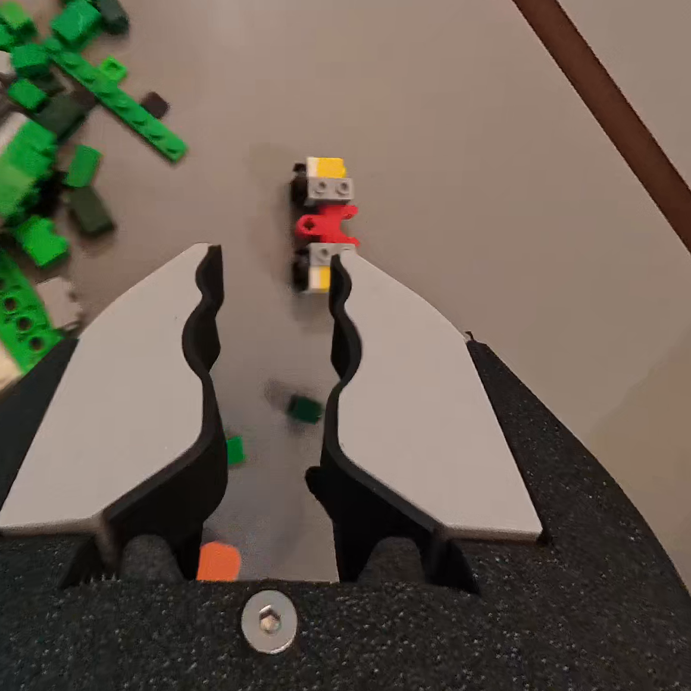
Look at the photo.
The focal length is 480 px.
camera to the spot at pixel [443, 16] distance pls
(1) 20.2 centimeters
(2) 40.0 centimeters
1
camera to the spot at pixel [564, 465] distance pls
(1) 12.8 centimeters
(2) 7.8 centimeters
2
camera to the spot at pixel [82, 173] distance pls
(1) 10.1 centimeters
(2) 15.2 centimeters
2
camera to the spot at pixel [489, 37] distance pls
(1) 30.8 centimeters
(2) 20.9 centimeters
2
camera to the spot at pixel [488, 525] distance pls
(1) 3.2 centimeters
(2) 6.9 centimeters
2
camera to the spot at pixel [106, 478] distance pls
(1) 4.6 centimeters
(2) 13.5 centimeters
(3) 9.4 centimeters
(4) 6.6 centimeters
4
